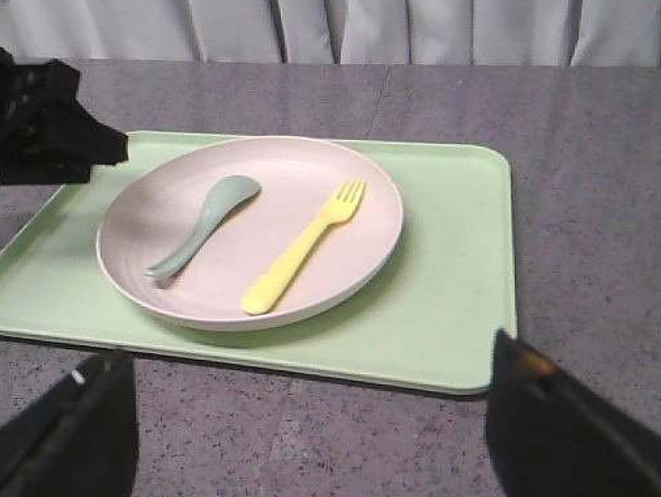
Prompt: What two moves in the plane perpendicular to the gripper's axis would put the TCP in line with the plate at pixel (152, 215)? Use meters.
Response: The in-plane displacement from the gripper axis to the plate at pixel (152, 215) amounts to 0.121 m to the left and 0.108 m down.

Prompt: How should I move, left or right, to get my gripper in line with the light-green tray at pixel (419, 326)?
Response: My answer: right.

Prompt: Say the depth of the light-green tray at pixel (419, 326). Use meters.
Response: I'd estimate 0.411 m.

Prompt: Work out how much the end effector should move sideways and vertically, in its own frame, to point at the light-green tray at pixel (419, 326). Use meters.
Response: It's 0.075 m to the right and 0.137 m down.

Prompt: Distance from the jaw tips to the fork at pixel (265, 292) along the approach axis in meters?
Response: 0.292 m along the approach axis.

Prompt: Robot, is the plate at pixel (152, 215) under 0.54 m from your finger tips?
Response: Yes.

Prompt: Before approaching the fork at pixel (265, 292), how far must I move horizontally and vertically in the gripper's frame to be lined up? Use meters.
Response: To center the fork at pixel (265, 292) on the tool axis, the gripper moves 0.025 m to the left and 0.128 m down.

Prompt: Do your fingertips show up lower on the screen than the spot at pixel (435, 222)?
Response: Yes.

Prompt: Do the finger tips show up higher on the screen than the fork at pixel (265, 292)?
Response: No.

